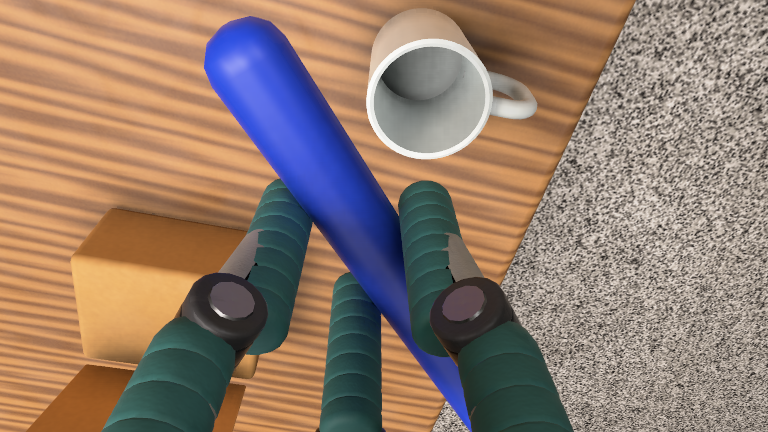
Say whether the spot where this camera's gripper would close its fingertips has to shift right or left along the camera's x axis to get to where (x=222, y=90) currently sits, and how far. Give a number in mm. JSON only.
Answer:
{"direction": "left", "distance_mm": 25}

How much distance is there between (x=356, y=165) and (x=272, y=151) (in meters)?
0.019

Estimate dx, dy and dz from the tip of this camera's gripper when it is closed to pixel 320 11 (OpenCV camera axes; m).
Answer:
(-0.035, -0.145, 0.207)

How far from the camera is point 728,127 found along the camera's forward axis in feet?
4.271

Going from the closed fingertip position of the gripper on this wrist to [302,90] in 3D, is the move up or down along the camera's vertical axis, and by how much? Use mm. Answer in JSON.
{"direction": "up", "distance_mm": 36}

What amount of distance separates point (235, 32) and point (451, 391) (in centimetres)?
11.4

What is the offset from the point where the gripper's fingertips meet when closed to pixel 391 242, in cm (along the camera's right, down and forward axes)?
(0.9, -0.4, -0.7)

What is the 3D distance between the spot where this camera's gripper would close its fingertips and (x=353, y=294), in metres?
0.014

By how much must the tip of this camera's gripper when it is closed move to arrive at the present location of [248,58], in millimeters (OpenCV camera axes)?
(-18, -40, -33)

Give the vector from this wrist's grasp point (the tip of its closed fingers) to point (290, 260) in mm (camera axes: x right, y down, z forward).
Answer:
(-12, -2, -25)

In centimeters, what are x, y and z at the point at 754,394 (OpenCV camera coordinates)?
(138.8, 66.9, 191.3)

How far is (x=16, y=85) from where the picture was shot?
14.24 inches

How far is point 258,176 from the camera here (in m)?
0.405

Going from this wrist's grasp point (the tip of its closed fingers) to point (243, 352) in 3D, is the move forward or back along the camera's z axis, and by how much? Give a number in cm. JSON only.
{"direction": "back", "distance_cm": 4.2}

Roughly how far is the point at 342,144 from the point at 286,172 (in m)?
0.014

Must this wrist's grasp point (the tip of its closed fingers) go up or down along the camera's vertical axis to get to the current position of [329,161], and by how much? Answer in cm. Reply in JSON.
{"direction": "up", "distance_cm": 2.2}

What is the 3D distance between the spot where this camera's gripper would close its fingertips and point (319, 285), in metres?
0.349

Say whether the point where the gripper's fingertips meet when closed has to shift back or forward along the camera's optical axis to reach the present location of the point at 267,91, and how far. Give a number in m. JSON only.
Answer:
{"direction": "back", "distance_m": 0.030}

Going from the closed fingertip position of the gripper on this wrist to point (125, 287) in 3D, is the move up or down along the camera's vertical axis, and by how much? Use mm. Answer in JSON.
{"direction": "down", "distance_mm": 42}

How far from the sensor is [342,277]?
0.477 feet
